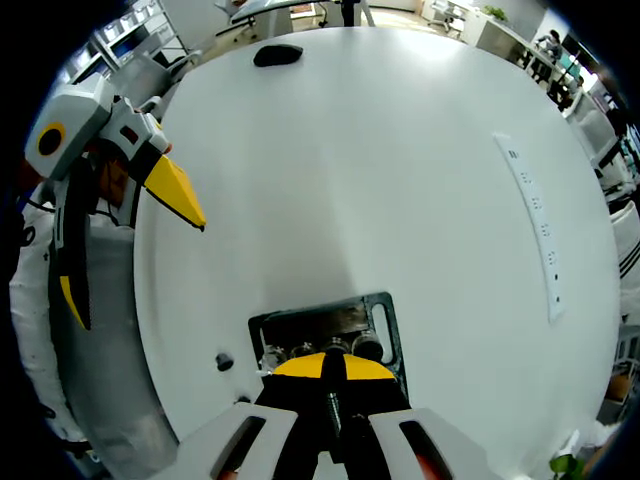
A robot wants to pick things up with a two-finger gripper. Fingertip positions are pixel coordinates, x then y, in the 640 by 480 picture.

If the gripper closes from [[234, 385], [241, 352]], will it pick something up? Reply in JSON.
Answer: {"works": false, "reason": "slips"}

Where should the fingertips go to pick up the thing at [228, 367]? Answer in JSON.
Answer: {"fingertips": [[215, 344], [235, 377]]}

